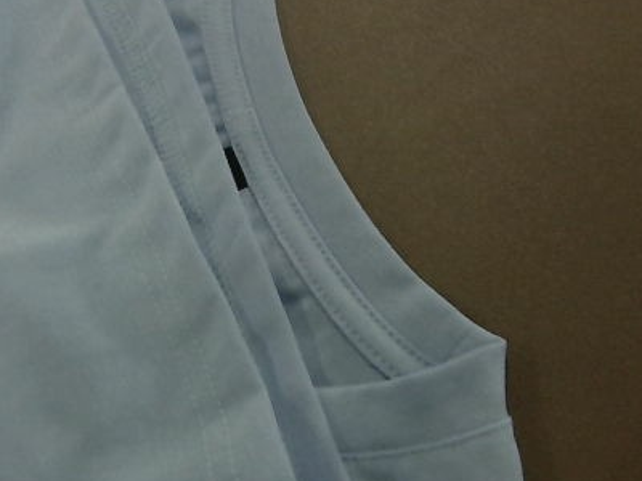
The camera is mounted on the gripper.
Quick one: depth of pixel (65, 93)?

24.1cm

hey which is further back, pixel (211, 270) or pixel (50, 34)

pixel (50, 34)

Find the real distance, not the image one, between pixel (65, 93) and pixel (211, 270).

8.4cm

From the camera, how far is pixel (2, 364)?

21.0cm

